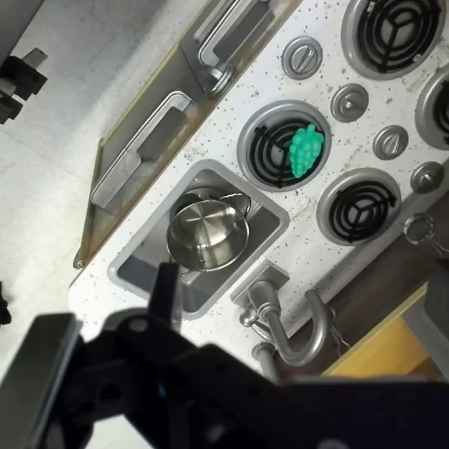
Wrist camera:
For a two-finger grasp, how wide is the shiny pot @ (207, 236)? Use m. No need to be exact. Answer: 0.13 metres.
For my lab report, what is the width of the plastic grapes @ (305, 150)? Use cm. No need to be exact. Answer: 5 centimetres.
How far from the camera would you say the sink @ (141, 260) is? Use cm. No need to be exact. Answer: 72 centimetres.
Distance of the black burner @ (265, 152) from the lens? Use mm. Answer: 632 millimetres.
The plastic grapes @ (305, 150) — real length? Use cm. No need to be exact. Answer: 8 centimetres.
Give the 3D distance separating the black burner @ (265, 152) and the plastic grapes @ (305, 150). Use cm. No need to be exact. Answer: 5 centimetres.
